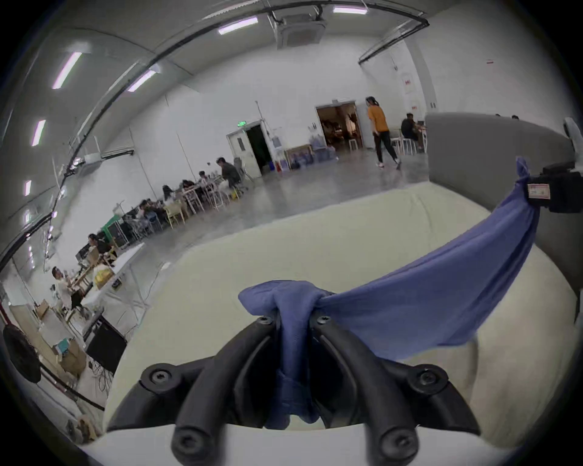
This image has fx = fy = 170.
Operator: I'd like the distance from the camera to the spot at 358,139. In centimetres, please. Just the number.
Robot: 632.9
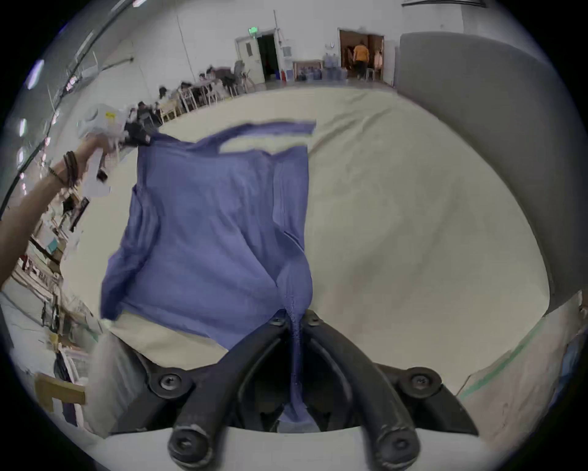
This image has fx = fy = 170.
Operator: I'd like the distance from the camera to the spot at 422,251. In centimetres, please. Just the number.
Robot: 20.4
